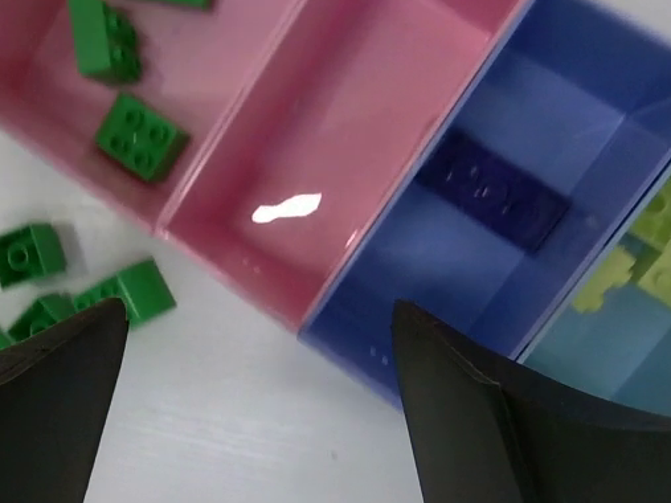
Of the dark blue brick at (x=486, y=187) and the blue box at (x=577, y=101), which is farther away from the fingertips on the gripper? -> The blue box.
Is the large pink box at (x=339, y=45) more than 7cm from the gripper's fingertips in a straight line? -> Yes.
Image-space vertical direction needed to move the large pink box at (x=339, y=45) onto the green lego at (x=136, y=137): up or down? -> Down.
